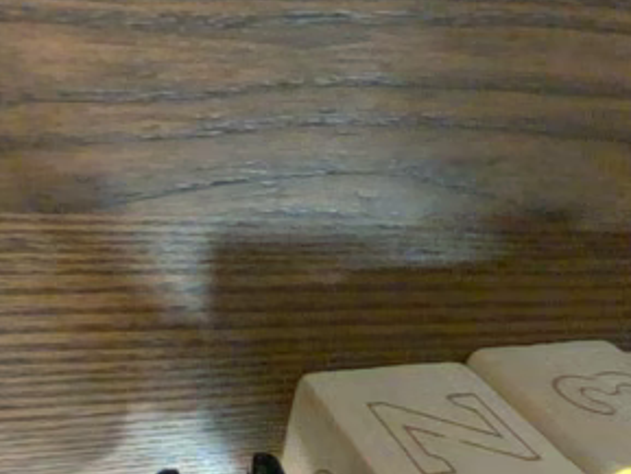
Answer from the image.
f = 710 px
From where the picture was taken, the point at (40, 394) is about 9 cm away.
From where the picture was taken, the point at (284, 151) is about 9 cm away.
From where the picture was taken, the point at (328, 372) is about 11 cm away.
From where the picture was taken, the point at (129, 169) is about 8 cm away.
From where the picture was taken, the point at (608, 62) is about 11 cm away.
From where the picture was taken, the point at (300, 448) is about 11 cm away.
